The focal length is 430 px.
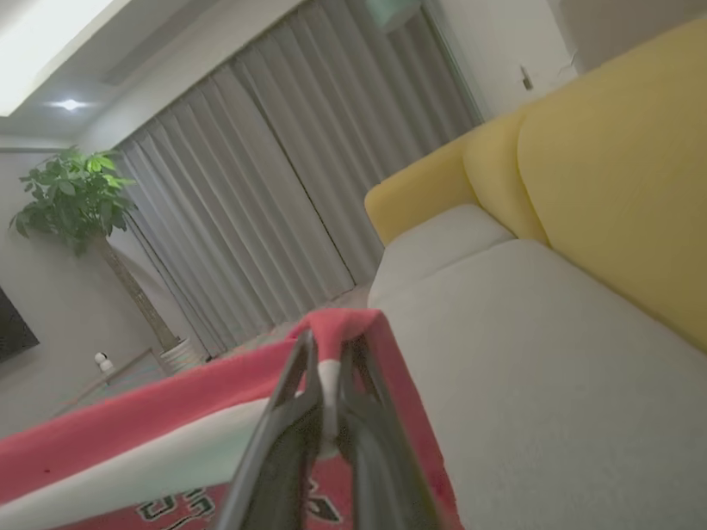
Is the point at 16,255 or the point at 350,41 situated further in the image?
the point at 350,41

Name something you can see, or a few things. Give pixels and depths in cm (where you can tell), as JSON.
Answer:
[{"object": "garment", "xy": [76, 471]}, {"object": "plant", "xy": [76, 197], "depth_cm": 292.2}, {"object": "yellow backrest", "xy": [678, 178], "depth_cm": 51.0}]

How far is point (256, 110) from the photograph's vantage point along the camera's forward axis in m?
3.564

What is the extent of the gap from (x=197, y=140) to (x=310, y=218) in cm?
115.9

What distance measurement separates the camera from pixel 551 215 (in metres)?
1.142

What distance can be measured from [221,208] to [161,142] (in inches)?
29.50

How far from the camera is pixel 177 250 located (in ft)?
12.584

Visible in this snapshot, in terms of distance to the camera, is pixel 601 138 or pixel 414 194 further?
pixel 414 194

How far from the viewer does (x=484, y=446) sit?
49.8cm

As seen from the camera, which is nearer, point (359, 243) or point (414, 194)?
point (414, 194)

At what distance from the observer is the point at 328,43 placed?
344.1cm

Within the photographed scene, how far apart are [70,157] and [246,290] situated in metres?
1.713

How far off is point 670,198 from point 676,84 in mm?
132

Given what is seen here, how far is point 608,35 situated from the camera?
3.821 feet

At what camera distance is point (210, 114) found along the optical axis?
11.750 ft

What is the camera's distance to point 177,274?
3.885 metres

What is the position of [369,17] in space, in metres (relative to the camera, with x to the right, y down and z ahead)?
(0.111, -1.863, 3.391)

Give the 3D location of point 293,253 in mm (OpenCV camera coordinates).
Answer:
(-538, -100, 3779)
